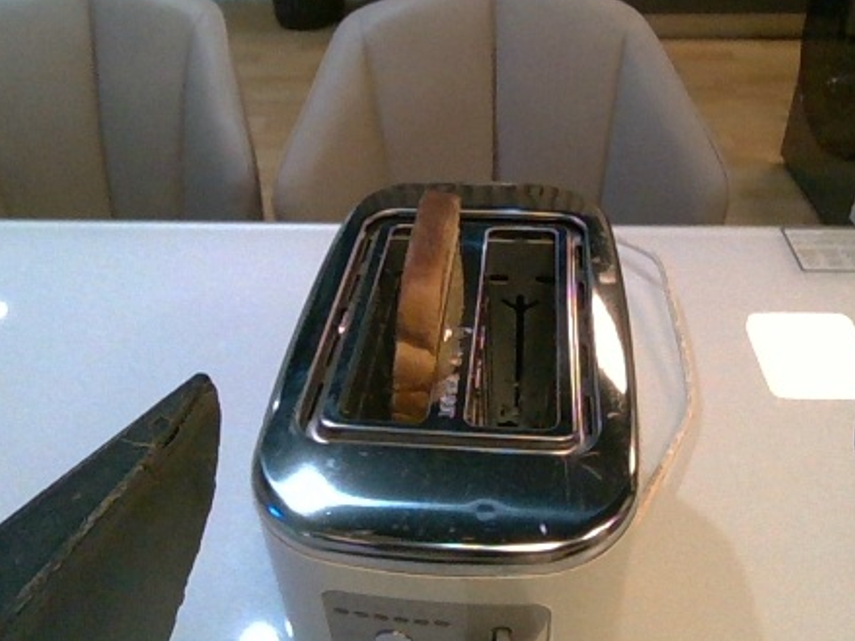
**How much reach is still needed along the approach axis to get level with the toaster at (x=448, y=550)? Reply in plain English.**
Looking down the gripper's axis, the fingertips are behind the toaster at (x=448, y=550) by 10 cm.

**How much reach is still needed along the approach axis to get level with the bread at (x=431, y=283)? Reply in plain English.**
Looking down the gripper's axis, the fingertips are behind the bread at (x=431, y=283) by 21 cm.

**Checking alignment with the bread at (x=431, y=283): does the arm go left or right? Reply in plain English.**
The bread at (x=431, y=283) lies to the gripper's left.

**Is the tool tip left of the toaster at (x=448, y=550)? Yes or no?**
no

